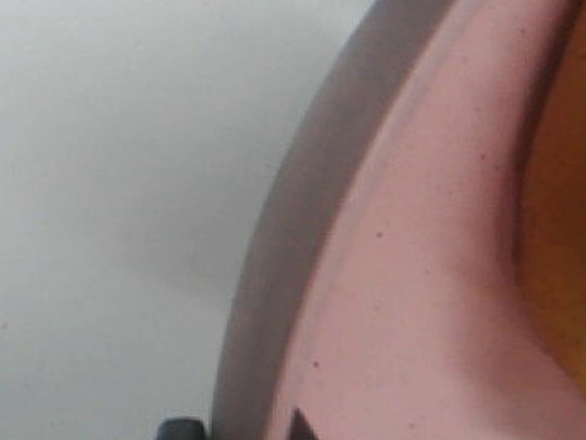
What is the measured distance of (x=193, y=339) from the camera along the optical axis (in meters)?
0.29

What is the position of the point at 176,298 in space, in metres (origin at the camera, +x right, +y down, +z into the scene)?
(-0.038, 0.026, 0.277)

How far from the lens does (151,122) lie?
0.25 metres

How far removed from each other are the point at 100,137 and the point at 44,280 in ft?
0.14

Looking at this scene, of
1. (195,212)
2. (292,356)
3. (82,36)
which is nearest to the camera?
(292,356)

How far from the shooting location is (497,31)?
128 mm

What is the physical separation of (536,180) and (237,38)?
0.468 ft

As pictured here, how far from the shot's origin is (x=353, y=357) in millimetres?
126

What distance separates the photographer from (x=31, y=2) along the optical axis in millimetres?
212

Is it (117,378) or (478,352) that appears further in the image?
(117,378)

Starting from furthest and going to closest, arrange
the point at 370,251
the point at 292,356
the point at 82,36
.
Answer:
1. the point at 82,36
2. the point at 370,251
3. the point at 292,356

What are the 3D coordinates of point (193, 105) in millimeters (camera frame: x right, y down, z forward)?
(-30, -35, 256)

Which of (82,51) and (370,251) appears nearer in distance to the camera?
(370,251)

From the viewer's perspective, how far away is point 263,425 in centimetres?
9.1

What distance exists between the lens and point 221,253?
0.931ft

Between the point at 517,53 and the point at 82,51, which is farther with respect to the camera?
the point at 82,51

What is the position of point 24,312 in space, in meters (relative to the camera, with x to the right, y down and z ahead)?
(-0.077, 0.027, 0.238)

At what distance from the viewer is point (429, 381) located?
0.14m

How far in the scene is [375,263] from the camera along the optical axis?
125mm

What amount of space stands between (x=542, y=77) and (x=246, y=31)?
0.14 m

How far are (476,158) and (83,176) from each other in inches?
5.36

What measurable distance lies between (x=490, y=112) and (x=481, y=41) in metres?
0.01

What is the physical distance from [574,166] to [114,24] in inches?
5.49
